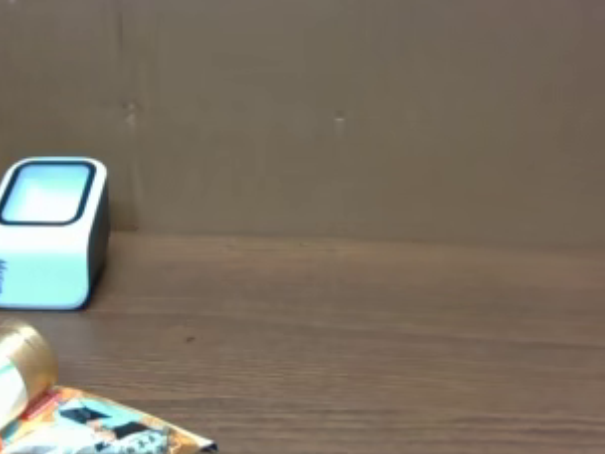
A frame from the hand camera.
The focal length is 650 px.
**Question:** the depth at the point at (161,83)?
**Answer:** Roughly 58.9 centimetres from the viewpoint.

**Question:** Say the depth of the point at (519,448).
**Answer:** Maybe 37.6 centimetres.

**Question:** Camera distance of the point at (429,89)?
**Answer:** I'd say 58.7 centimetres.

